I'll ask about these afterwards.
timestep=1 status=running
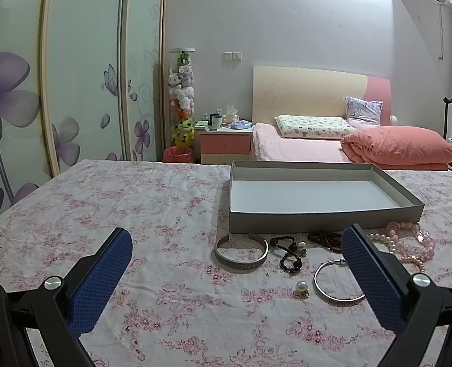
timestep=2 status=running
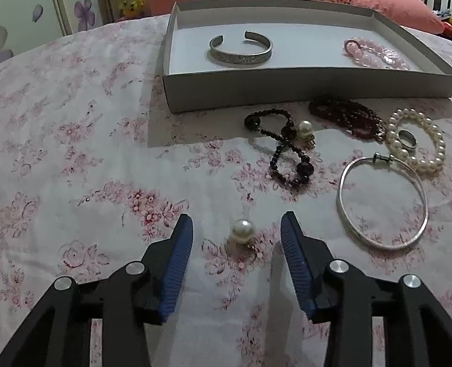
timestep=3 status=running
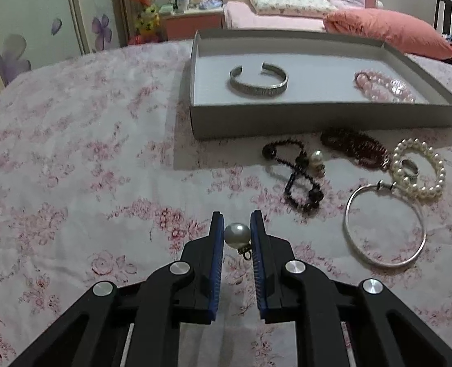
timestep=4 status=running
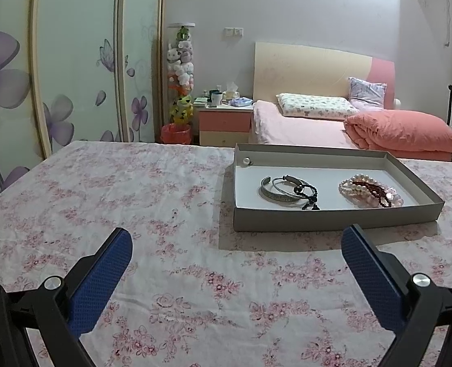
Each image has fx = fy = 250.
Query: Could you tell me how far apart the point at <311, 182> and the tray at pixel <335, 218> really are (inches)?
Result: 5.1 inches.
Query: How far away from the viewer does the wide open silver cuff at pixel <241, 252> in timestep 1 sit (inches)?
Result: 12.4 inches.
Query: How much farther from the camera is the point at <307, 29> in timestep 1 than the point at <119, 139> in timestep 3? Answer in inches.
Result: 70.8 inches.
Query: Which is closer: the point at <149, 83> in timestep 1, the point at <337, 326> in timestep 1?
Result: The point at <337, 326> in timestep 1.
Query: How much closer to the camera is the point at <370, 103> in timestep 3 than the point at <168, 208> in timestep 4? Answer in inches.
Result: 6.0 inches.
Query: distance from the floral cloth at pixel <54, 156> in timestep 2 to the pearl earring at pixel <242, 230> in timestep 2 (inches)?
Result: 6.1 inches.
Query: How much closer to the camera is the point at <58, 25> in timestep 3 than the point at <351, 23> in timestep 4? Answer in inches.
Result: 37.3 inches.
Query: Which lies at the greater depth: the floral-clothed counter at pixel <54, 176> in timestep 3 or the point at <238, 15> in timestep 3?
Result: The point at <238, 15> in timestep 3.
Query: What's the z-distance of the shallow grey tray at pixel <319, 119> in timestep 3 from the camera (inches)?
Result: 7.8 inches.
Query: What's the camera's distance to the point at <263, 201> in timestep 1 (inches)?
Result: 16.9 inches.
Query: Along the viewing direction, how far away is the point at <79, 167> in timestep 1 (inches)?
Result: 22.3 inches.
